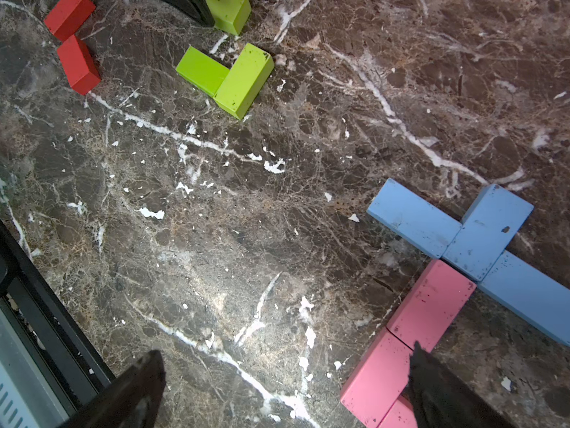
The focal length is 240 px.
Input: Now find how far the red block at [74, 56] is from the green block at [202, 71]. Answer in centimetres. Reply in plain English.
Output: Just about 17.6 cm.
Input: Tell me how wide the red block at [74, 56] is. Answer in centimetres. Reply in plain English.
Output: I'd estimate 3.4 cm.
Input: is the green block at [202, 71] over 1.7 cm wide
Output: yes
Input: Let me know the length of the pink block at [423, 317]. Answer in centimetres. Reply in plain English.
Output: My estimate is 6.0 cm.
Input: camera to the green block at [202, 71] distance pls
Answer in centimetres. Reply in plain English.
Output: The camera is 24.2 cm from the green block at [202, 71].
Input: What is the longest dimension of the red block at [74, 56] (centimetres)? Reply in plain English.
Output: It's about 6.4 cm long.
